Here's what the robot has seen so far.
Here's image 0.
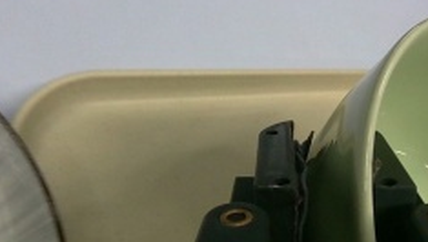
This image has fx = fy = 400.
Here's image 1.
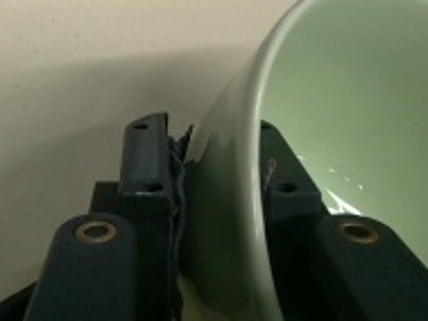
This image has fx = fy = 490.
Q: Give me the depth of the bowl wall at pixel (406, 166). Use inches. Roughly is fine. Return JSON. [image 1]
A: {"answer_in": 7}
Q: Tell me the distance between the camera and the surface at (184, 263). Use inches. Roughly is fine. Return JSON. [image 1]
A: {"answer_in": 4}
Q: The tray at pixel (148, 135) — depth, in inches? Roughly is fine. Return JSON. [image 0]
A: {"answer_in": 7}
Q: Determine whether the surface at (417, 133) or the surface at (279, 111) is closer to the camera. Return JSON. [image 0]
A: {"answer": "surface at (417, 133)"}
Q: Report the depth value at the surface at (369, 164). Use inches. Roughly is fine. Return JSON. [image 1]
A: {"answer_in": 7}
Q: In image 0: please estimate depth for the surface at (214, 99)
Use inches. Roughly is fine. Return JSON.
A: {"answer_in": 8}
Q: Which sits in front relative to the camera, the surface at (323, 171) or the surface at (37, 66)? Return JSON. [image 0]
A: {"answer": "surface at (323, 171)"}
